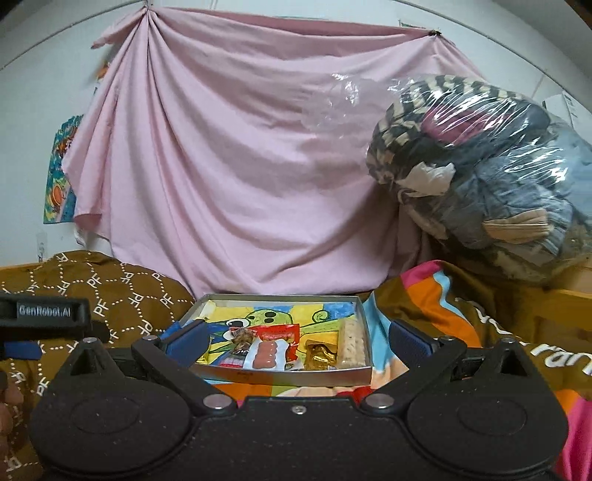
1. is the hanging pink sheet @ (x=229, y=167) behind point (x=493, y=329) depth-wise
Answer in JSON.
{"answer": true}
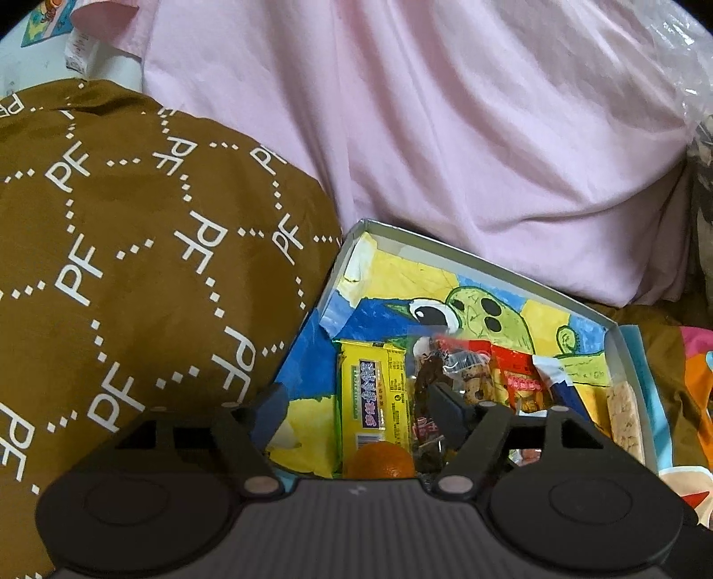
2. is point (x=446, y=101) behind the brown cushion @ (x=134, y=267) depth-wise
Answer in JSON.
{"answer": true}
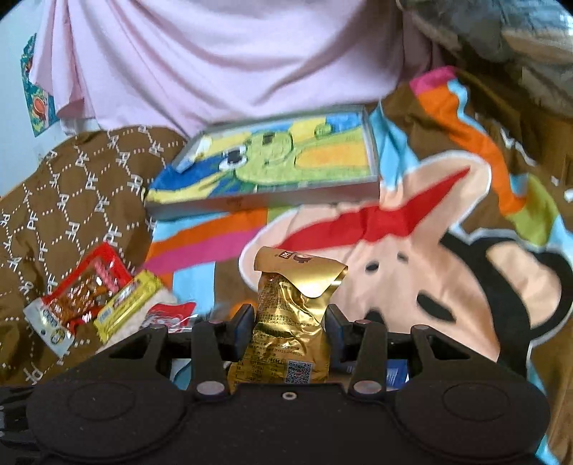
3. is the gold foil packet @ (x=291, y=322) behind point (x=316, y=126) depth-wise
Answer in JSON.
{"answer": false}
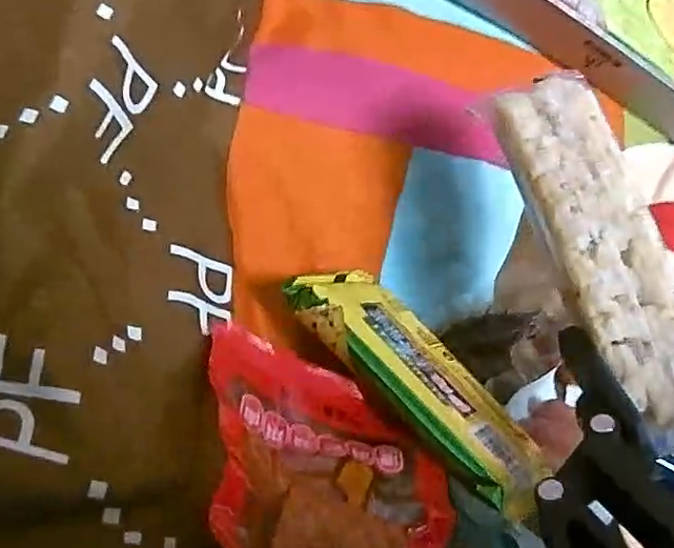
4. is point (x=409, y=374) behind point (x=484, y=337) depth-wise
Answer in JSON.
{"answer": false}
